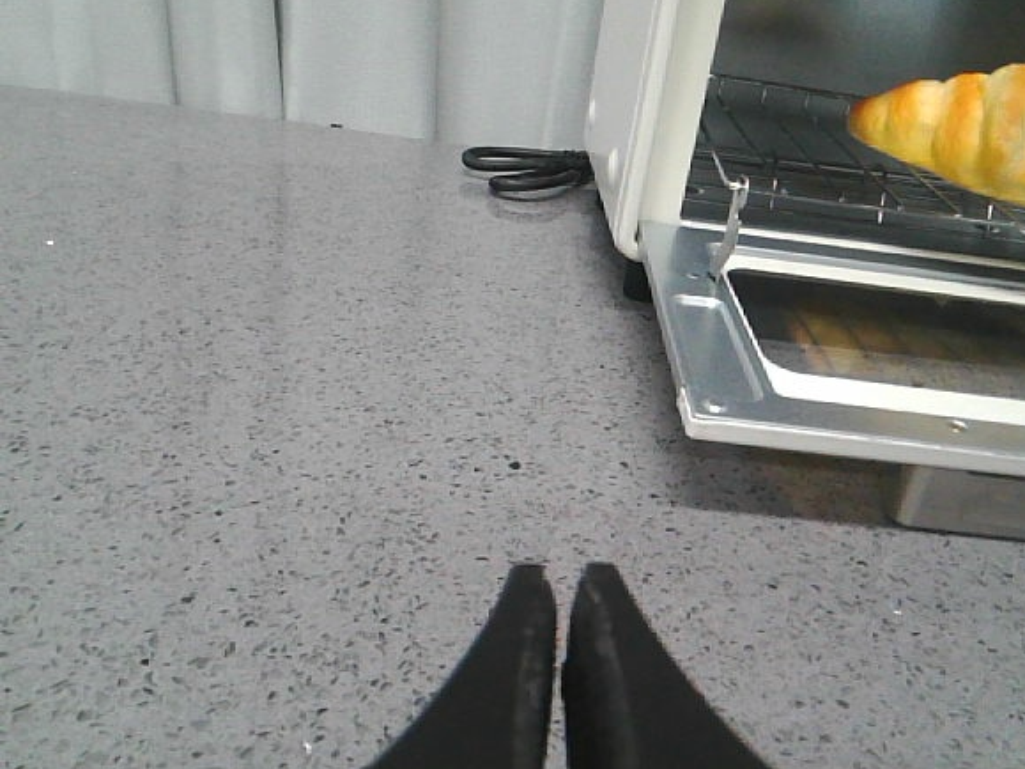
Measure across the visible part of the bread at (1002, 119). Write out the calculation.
Real span: about 5.4 cm
Edge pixels: (984, 193), (1016, 64)
Span in the image = sqrt((1016 - 984)^2 + (193 - 64)^2) = 133 px
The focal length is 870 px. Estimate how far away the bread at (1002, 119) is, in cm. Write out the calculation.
Distance from the camera = focal length * real span / span in the image = 870 * 5.4 / 133 = 35.3 cm
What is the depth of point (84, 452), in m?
0.25
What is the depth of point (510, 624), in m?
0.09
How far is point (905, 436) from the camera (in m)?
0.25
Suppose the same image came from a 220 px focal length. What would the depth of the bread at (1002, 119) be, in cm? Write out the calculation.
Distance from the camera = focal length * real span / span in the image = 220 * 5.4 / 133 = 8.9 cm
